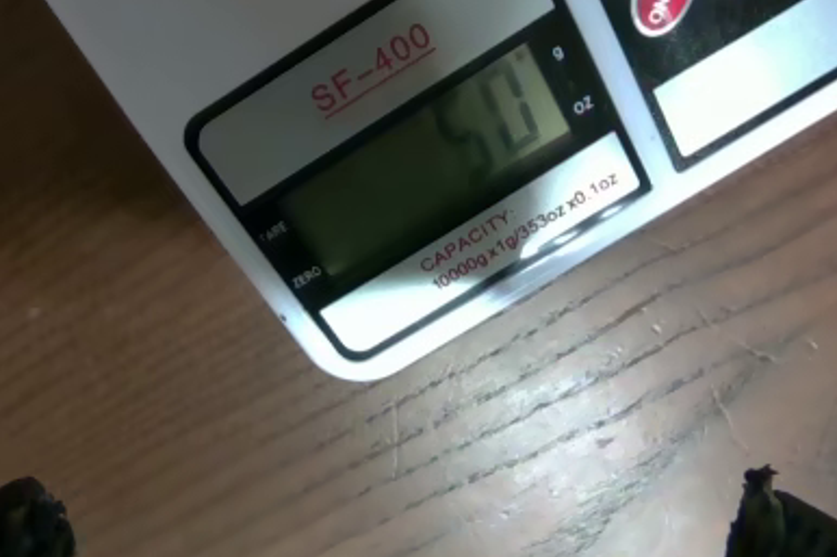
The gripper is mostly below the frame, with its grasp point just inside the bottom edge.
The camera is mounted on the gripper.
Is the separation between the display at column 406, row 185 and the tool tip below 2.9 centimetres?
No.
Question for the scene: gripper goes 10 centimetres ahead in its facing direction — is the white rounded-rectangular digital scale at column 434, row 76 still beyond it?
No.
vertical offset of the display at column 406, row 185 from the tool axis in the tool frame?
3.1 centimetres up.
